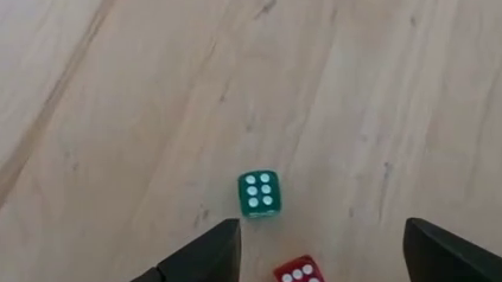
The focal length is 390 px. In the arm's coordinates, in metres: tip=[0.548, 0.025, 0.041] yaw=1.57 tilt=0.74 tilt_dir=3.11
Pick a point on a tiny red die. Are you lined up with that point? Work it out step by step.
Tiny red die: at (299, 281)
Going straight down, the gripper lands at: (312, 253)
Error right in the image ≈ -0.005 m
Error up in the image ≈ -0.010 m
Image right, in the arm's axes = (cos(yaw), sin(yaw)) = (cos(1.57), sin(1.57)) = (0.001, 1.000)
Image up, in the arm's axes = (-sin(yaw), cos(yaw)) = (-1.000, 0.001)
Move = error right × image right + error up × image up = -0.005 × (0.001, 1.000) + (-0.010) × (-1.000, 0.001) = (0.010, -0.005) m
New position = tip + move = (0.548, 0.025) + (0.010, -0.005) = (0.558, 0.020) m
Distance to move = √(0.010² + (-0.005)²) = 0.011 m
Lined up (within 0.02 m)? 0.011 < 0.02, so yes
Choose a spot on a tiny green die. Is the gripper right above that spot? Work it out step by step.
Tiny green die: at (259, 193)
Going straight down, the gripper lands at: (312, 253)
Error right in the image ≈ -0.018 m
Error up in the image ≈ 0.018 m
Image right, in the arm's axes = (cos(yaw), sin(yaw)) = (cos(1.57), sin(1.57)) = (0.001, 1.000)
Image up, in the arm's axes = (-sin(yaw), cos(yaw)) = (-1.000, 0.001)
Move = error right × image right + error up × image up = -0.018 × (0.001, 1.000) + 0.018 × (-1.000, 0.001) = (-0.018, -0.018) m
New position = tip + move = (0.548, 0.025) + (-0.018, -0.018) = (0.530, 0.007) m
Distance to move = √((-0.018)² + (-0.018)²) = 0.025 m
Lined up (within 0.02 m)? 0.025 ≥ 0.02, so no
